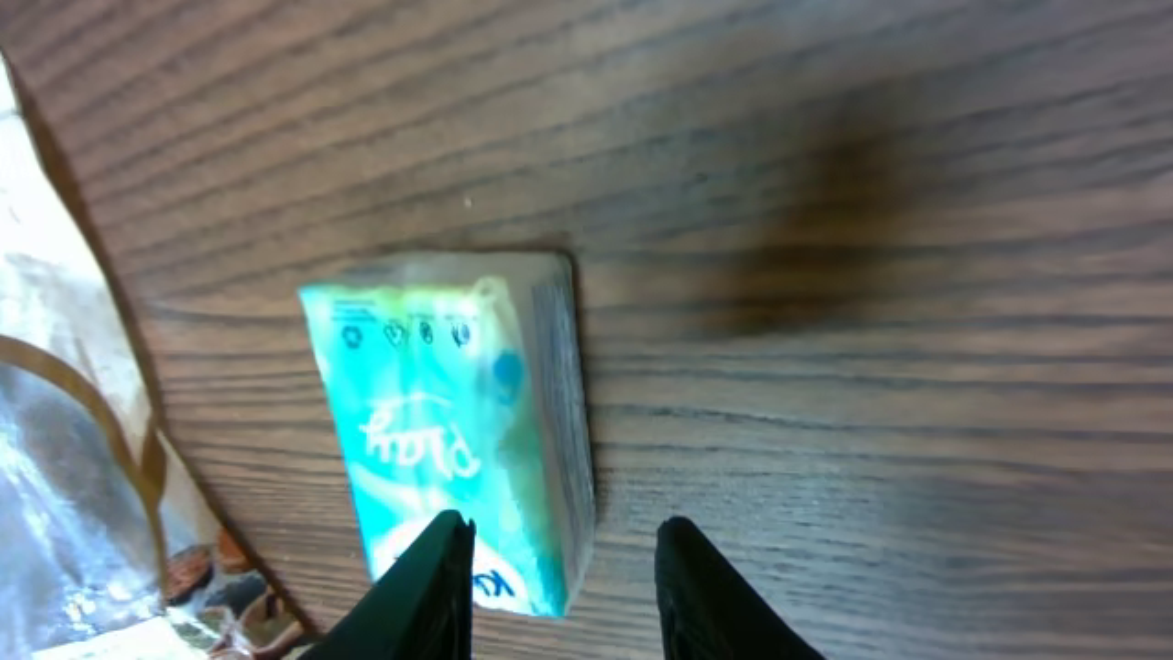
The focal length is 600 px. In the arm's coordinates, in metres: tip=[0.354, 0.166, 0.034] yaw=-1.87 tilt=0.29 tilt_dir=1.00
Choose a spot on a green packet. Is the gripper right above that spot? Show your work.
Green packet: pixel (442, 327)
Spot straight below the gripper: (633, 421)
Gap right in the picture ≈ -0.030 m
Gap up in the picture ≈ 0.029 m
Picture right, in the arm's axes = (cos(yaw), sin(yaw)) = (cos(-1.87), sin(-1.87)) = (-0.295, -0.956)
Picture up, in the arm's axes = (-sin(yaw), cos(yaw)) = (0.956, -0.295)
Move = gap right × picture right + gap up × picture up = -0.030 × (-0.295, -0.956) + 0.029 × (0.956, -0.295) = (0.037, 0.020) m
Goal = tip + move = (0.354, 0.166) + (0.037, 0.020) = (0.391, 0.186) m
Length of the move = √(0.037² + 0.020²) = 0.042 m
Lined up (within 0.02 m)? 0.042 ≥ 0.02, so no
